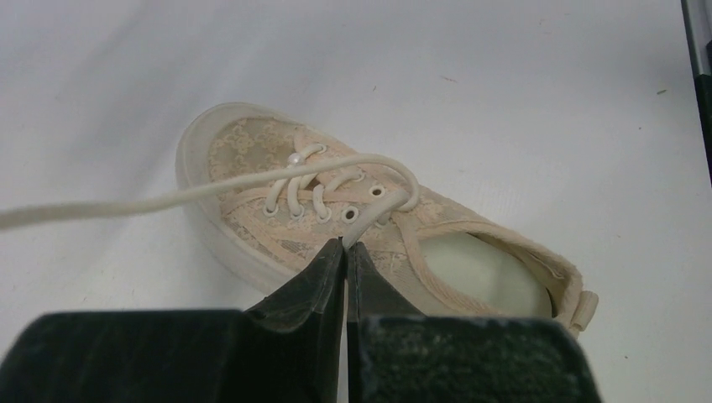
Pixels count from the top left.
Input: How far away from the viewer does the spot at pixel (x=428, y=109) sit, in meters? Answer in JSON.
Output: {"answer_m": 0.298}
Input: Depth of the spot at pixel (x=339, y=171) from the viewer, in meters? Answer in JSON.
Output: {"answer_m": 0.196}
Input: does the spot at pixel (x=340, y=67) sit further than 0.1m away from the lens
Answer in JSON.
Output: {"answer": true}
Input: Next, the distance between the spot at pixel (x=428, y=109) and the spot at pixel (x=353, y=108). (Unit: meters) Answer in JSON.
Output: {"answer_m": 0.062}
